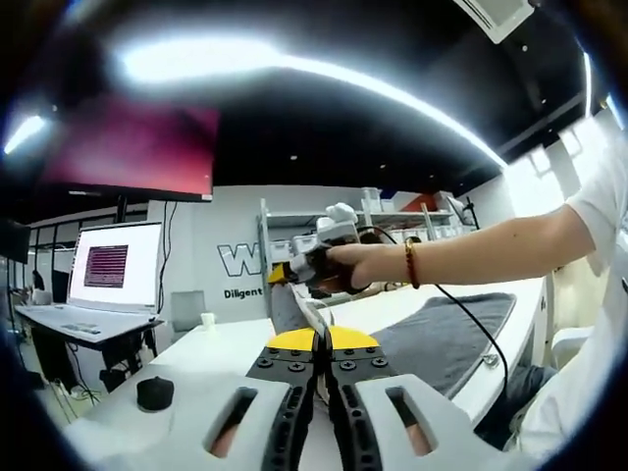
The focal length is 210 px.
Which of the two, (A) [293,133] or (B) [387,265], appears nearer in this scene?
(B) [387,265]

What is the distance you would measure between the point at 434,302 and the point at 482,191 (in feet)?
19.22

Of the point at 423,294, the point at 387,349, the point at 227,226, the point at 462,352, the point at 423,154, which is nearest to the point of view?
the point at 462,352

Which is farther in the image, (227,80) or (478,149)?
(478,149)

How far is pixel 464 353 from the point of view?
8.62 inches

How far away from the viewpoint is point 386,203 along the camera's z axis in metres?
3.35

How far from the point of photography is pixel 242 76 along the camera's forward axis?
1.53 m

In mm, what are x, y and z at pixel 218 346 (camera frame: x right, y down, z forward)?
(-312, 353, 534)

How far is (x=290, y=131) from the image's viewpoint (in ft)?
7.97

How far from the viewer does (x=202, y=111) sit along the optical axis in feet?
1.70

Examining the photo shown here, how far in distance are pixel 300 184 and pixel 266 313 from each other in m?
2.17

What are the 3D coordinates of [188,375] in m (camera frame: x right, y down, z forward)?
(-0.262, 0.287, 0.291)

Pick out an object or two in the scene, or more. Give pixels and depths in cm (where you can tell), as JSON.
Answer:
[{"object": "white table", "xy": [211, 358], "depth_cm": 41.3}, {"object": "dark grey towel", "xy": [438, 328], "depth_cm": 38.4}, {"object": "paper cup", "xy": [208, 319], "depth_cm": 83.5}, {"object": "monitor", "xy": [108, 272]}, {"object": "black round knob", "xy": [155, 393]}]

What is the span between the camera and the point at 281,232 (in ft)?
9.89

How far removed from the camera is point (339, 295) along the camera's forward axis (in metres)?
2.65

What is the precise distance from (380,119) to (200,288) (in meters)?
3.34

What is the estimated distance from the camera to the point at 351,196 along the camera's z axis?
3.87 m

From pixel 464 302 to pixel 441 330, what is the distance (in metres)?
0.23
